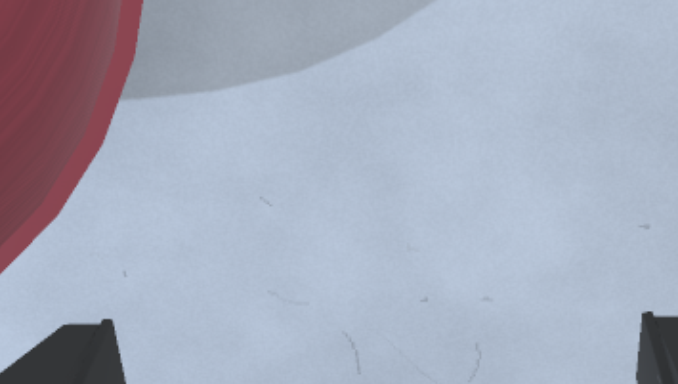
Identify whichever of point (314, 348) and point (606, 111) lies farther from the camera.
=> Point (314, 348)
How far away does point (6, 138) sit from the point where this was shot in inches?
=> About 7.5 inches
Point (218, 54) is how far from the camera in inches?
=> About 8.4 inches
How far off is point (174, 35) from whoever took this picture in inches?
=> About 8.3 inches
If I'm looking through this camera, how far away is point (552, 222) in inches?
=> About 8.7 inches
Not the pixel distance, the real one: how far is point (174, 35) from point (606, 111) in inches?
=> About 3.5 inches
